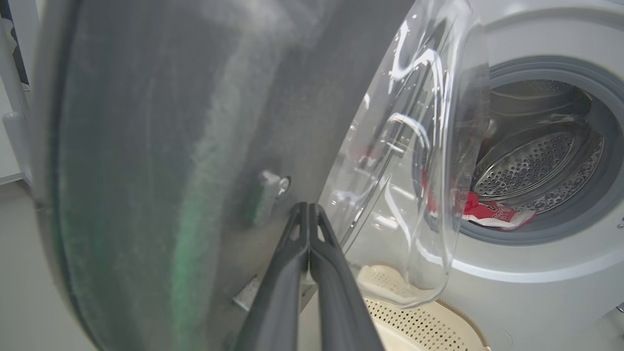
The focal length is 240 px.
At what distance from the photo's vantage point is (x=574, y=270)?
361 millimetres

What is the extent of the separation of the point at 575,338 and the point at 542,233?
0.192 m

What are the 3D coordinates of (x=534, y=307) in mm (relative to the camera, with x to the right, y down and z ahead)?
(385, 237, 400)

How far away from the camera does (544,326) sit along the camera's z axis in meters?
0.401

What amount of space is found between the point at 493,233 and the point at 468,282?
10.9cm

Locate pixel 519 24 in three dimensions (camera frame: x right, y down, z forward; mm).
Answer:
(255, -183, 281)

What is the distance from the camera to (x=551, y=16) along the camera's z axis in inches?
10.28

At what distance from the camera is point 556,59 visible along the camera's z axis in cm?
29.0

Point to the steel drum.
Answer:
(531, 161)

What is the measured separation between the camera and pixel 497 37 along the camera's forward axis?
0.984ft

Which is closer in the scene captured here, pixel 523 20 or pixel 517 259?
pixel 523 20

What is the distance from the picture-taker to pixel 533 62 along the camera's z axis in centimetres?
30.6

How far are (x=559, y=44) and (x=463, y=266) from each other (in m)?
0.378

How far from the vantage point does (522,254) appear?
39.4cm

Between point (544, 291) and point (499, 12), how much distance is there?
1.451 ft

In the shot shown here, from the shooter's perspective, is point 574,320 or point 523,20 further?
point 574,320

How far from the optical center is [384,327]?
520mm

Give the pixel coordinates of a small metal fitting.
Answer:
(272,187)
